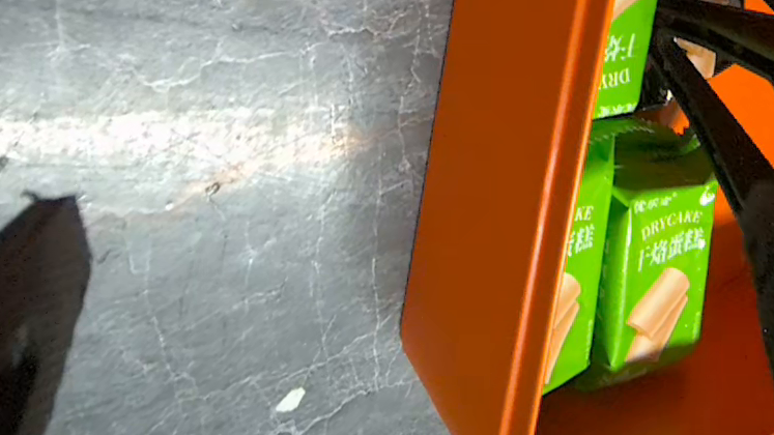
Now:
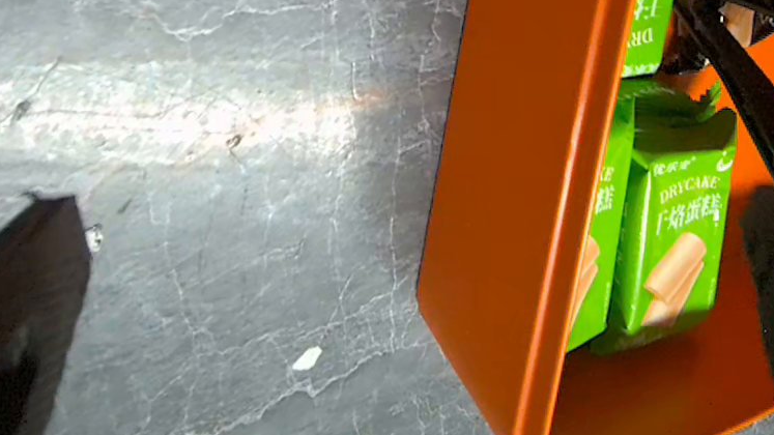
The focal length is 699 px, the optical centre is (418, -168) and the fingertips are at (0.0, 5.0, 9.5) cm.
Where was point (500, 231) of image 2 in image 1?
[478, 274]
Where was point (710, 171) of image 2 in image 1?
[692, 205]
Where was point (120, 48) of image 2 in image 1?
[97, 101]
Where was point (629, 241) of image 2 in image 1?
[611, 278]
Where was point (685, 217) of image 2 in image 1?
[668, 253]
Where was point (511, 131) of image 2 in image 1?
[488, 173]
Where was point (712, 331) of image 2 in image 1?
[698, 366]
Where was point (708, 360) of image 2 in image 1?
[695, 397]
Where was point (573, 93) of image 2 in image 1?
[546, 139]
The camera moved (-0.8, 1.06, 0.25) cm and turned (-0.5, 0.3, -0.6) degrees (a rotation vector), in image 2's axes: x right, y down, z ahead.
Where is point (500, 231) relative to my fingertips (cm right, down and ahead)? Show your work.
Same point in image 1: (478, 274)
Lens distortion: small
With the camera's turn undone = (478, 274) rotated by (0.5, -0.3, 0.6) degrees = (469, 266)
Parallax in y = 266 − 231 = 35 px
Pixels from centre = 266 − (-168) = 434 px
Depth = (focal length × move down − pixels from centre × move ahead) / parallax = (699 × 1.06 − 434 × 0.25) / 35 = (740.94 − 108.5) / 35 = 632.44 / 35 = 18.1 cm
Right of the camera ≈ 2.1 cm
Down from the camera ≈ 9.7 cm
From the fingertips = (right, down, depth) − fingertips = (2.1, 9.7, 18.1) − (0.0, 5.0, 9.5) = (2.1, 4.7, 8.6) cm
Would the fingertips close on that exact spot? no
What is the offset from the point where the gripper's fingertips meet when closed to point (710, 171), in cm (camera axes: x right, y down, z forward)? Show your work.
Same point in image 1: (692, 205)
Lens distortion: small
With the camera's turn undone = (692, 205) rotated by (0.5, -0.3, 0.6) degrees = (683, 199)
Parallax in y = 199 − 171 = 28 px
Pixels from centre = 199 − (-168) = 367 px
Depth = (focal length × move down − pixels from centre × move ahead) / parallax = (699 × 1.06 − 367 × 0.25) / 28 = (740.94 − 91.75) / 28 = 649.19 / 28 = 23.2 cm
Right of the camera ≈ 9.7 cm
Down from the camera ≈ 10.6 cm
From the fingertips = (right, down, depth) − fingertips = (9.7, 10.6, 23.2) − (0.0, 5.0, 9.5) = (9.7, 5.6, 13.7) cm
Would the fingertips close on that exact spot? no
